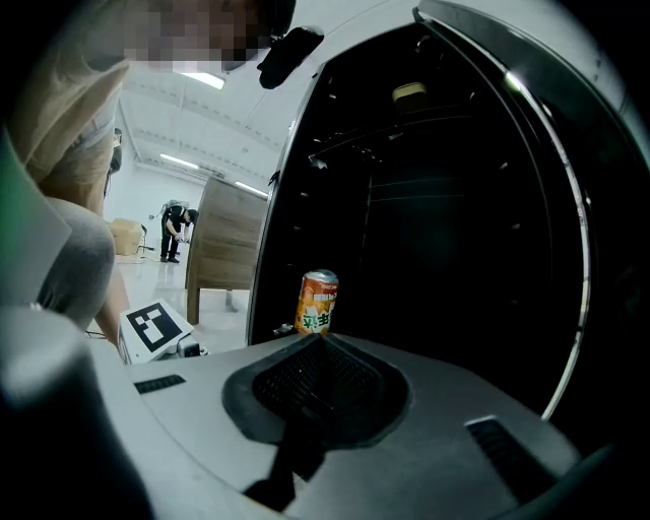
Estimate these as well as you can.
Q: Checking: how far is the open fridge at x=437, y=202 from point x=279, y=142?
A: Estimated: 162.6 in.
Q: From where this photo was taken, how far away is the open fridge at x=437, y=202?
A: I'd estimate 12.5 in.
Q: Checking: how far is point x=279, y=331 from point x=202, y=154?
A: I'd say 216.7 in.
